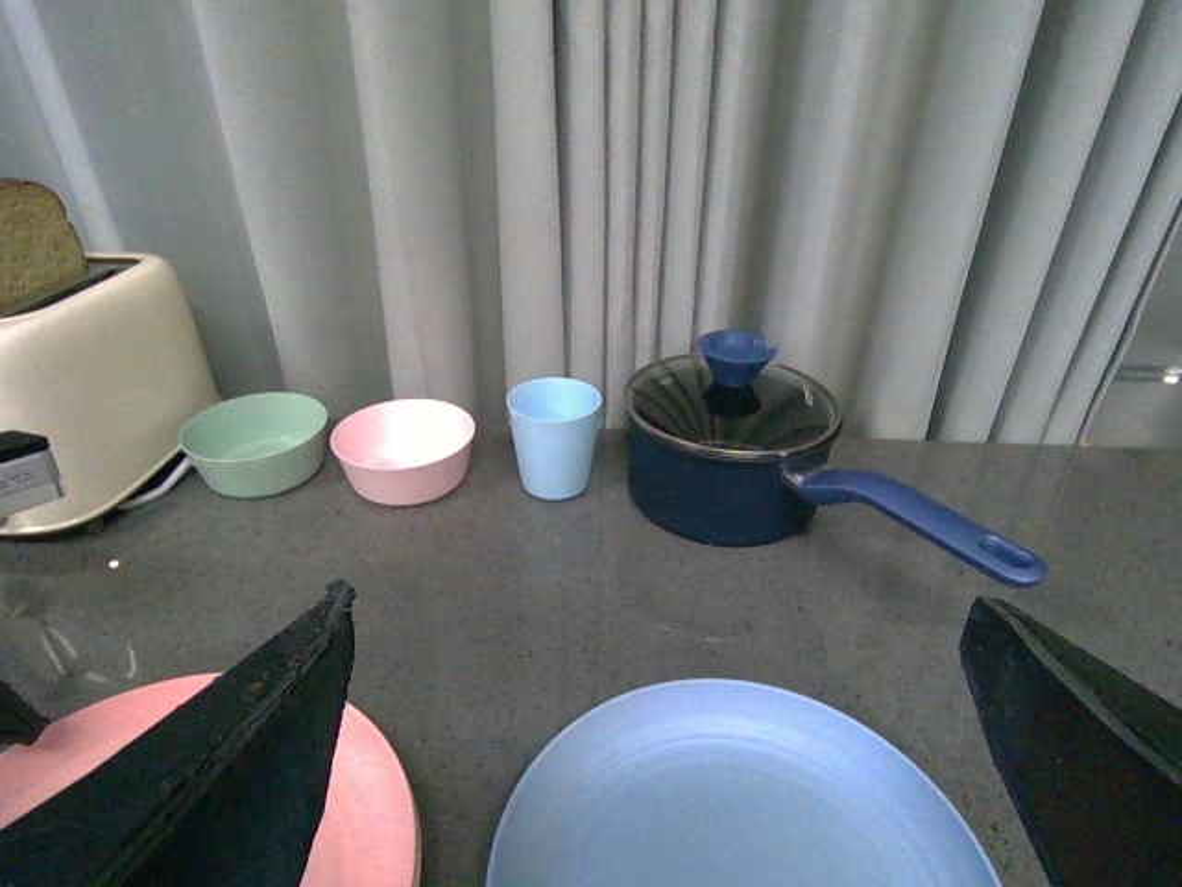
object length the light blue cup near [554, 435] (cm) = 11
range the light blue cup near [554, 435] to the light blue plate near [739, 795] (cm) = 28
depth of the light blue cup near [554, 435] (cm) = 56
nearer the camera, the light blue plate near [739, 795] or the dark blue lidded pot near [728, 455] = light blue plate
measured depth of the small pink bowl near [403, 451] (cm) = 65
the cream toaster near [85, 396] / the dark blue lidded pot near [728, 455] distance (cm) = 47
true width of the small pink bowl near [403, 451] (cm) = 11
